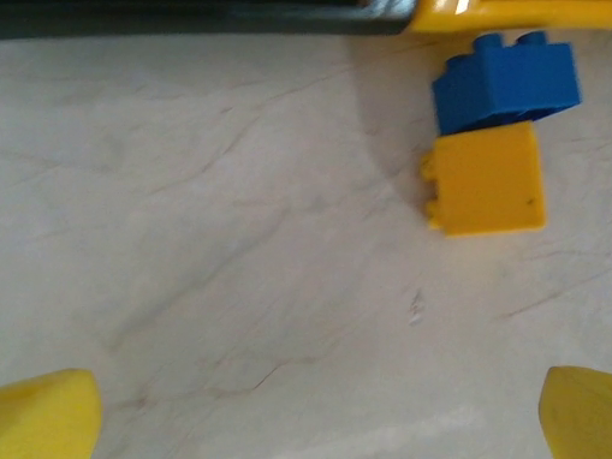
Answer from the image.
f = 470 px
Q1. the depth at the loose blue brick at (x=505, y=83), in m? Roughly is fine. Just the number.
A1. 0.13

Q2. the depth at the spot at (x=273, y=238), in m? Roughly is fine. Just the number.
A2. 0.15

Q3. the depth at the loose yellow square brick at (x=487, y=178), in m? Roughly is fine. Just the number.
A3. 0.14

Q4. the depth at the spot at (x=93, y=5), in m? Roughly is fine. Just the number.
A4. 0.11

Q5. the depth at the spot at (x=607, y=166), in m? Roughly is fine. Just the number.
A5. 0.18

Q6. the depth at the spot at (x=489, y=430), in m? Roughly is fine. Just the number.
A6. 0.16

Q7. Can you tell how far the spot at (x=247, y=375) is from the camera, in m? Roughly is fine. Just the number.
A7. 0.14

